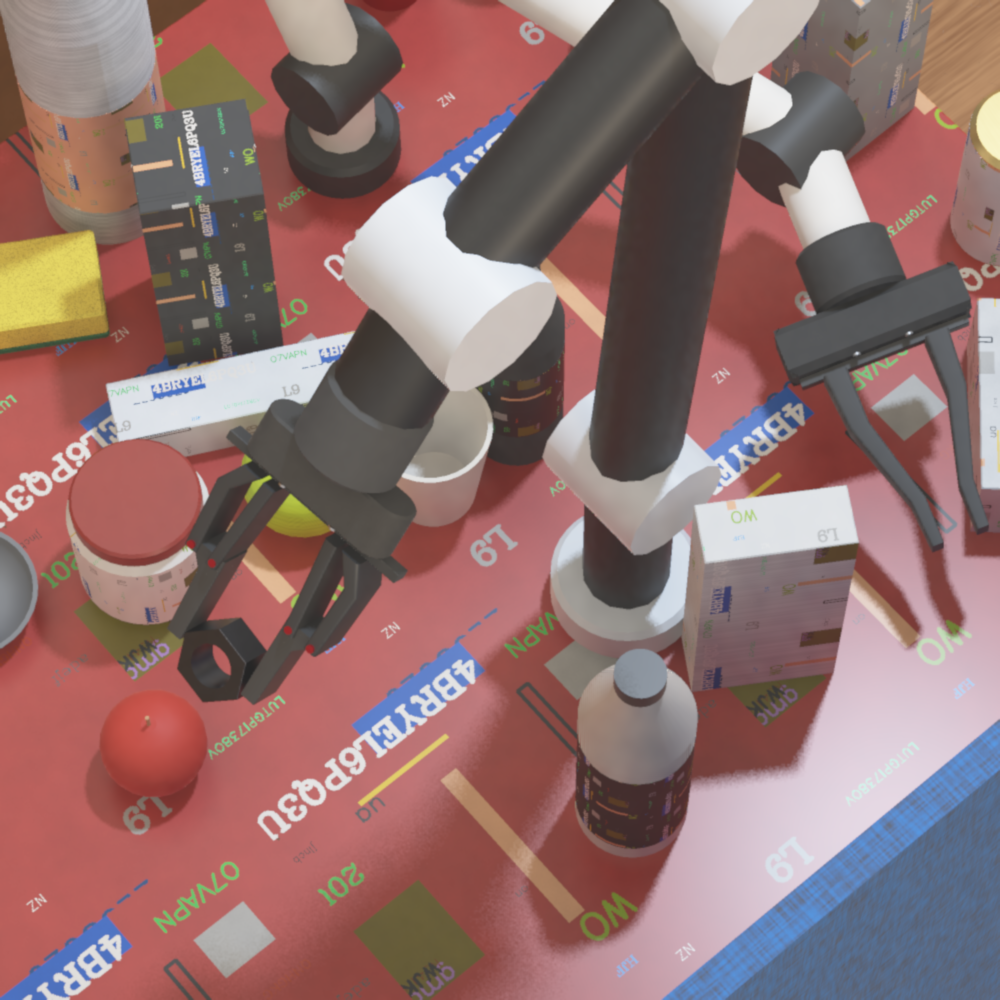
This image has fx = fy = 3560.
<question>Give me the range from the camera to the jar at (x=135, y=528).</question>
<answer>2.14 m</answer>
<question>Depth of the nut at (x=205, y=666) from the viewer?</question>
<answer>1.85 m</answer>
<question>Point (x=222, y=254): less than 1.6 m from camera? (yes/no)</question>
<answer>no</answer>
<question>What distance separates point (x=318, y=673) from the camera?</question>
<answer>2.20 m</answer>
